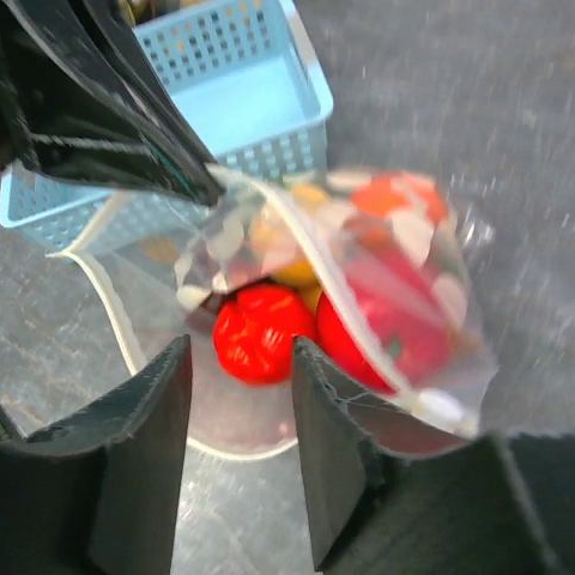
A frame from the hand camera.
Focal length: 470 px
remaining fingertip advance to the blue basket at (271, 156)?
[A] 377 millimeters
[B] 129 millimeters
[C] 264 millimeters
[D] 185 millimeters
[C] 264 millimeters
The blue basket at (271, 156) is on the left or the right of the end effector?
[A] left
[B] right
[B] right
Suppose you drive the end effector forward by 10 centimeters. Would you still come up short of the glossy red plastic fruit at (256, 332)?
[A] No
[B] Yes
[A] No
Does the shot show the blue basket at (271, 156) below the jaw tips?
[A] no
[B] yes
[A] no
